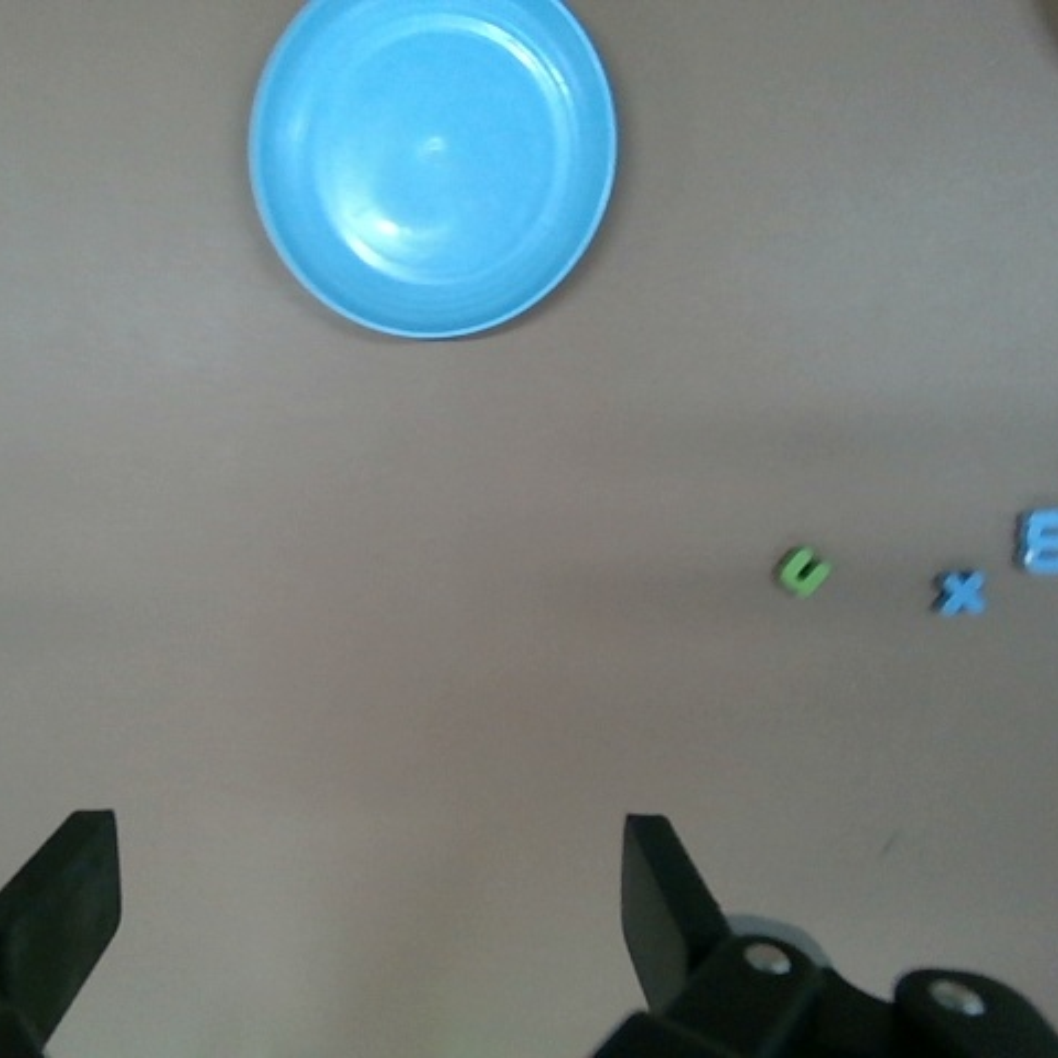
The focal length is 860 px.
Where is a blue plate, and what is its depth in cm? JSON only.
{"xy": [433, 137], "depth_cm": 48.0}
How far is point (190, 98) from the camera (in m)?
0.492
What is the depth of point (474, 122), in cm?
47.7
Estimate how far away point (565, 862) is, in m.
0.572
